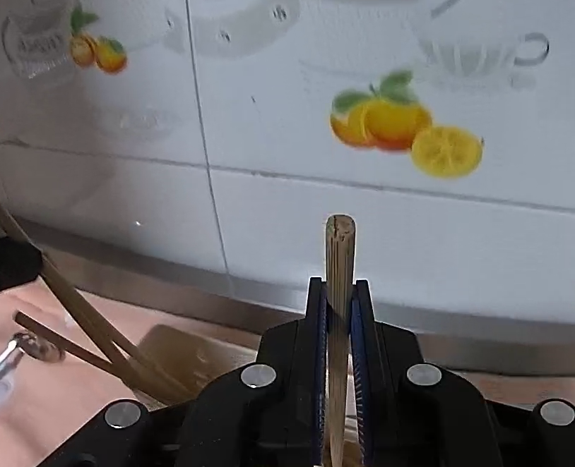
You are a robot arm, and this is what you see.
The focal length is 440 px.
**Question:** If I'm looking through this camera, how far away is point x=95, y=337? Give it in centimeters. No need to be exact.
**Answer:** I'd estimate 24 cm.

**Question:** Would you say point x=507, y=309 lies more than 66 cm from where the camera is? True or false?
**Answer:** False.

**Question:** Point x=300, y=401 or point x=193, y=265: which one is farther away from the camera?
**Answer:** That's point x=193, y=265.

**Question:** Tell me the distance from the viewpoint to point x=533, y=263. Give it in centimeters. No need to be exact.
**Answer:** Roughly 29 cm from the viewpoint.

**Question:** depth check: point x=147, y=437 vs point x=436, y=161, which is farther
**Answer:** Farther: point x=436, y=161

